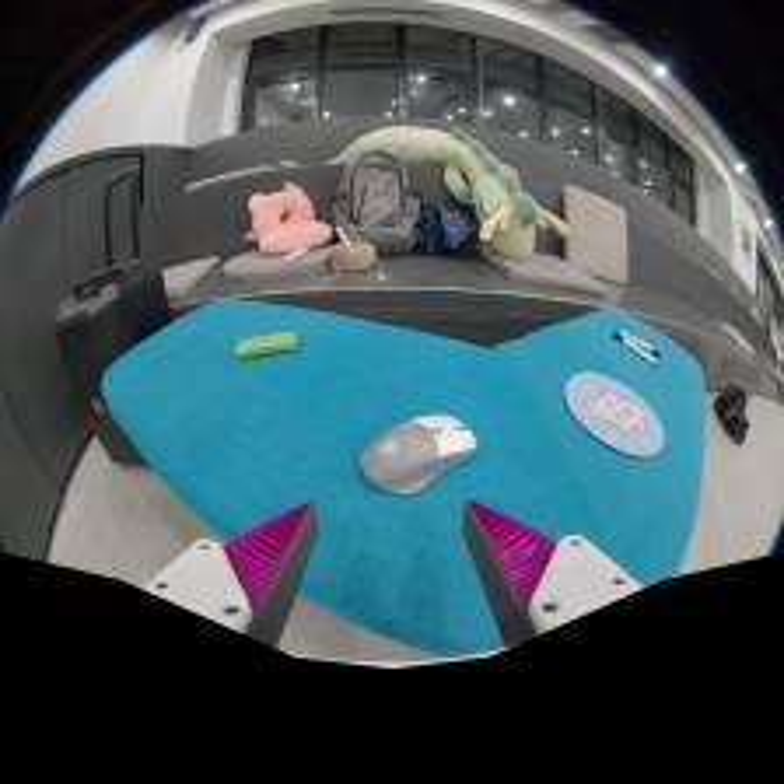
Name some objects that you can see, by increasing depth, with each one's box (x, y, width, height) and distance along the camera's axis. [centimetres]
gray computer mouse: [360, 416, 116, 78]; 28.6 cm
round blue coaster: [564, 371, 101, 87]; 39.4 cm
green rectangular object: [234, 332, 64, 28]; 47.6 cm
gray cushion: [161, 256, 59, 45]; 80.2 cm
beige pouch: [332, 242, 46, 31]; 89.6 cm
gray cushion: [224, 245, 108, 35]; 90.2 cm
green dinosaur plush toy: [332, 126, 235, 133]; 91.0 cm
gray cushion: [480, 245, 126, 53]; 98.4 cm
gray backpack: [332, 150, 88, 106]; 98.6 cm
pink neck pillow: [245, 182, 87, 70]; 104.9 cm
dark blue bag: [413, 200, 67, 56]; 106.7 cm
gray cushion: [564, 186, 62, 98]; 115.7 cm

